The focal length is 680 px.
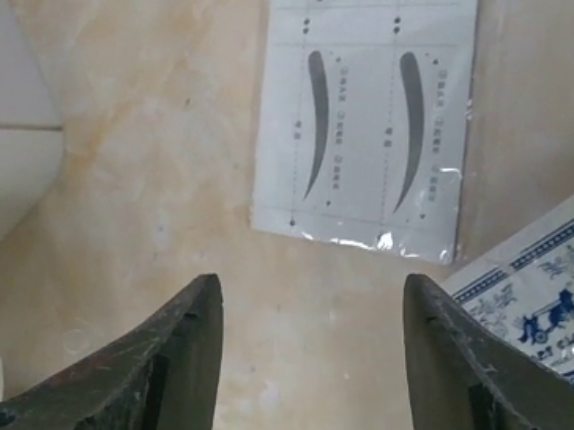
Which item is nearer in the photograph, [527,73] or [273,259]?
[527,73]

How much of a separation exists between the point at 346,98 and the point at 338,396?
107 mm

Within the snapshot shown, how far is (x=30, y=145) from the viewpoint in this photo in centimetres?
31.0

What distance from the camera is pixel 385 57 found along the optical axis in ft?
0.74

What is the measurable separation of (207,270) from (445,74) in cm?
12.4

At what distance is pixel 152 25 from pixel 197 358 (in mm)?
206

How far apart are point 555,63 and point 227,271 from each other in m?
0.14

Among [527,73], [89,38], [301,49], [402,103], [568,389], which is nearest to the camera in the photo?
[568,389]

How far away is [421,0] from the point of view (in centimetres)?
21.8

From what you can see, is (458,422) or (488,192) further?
(488,192)

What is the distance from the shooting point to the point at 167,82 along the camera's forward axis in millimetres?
285

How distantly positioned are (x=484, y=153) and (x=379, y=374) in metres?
0.09

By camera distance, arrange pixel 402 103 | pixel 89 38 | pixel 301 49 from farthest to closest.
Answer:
pixel 89 38 > pixel 301 49 > pixel 402 103

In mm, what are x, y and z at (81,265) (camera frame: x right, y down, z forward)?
(-95, 23, 323)

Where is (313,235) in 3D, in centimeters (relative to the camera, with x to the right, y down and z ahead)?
(1.0, 0.7, 24.8)

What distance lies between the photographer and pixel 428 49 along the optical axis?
218mm

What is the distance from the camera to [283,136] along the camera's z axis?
9.97 inches

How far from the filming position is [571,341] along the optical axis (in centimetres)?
18.1

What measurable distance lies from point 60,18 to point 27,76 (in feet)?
0.10

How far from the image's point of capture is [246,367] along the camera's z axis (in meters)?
0.27

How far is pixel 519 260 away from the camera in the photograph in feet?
0.62

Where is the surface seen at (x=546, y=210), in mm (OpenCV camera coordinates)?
(78, -1, 201)

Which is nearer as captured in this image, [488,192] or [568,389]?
[568,389]
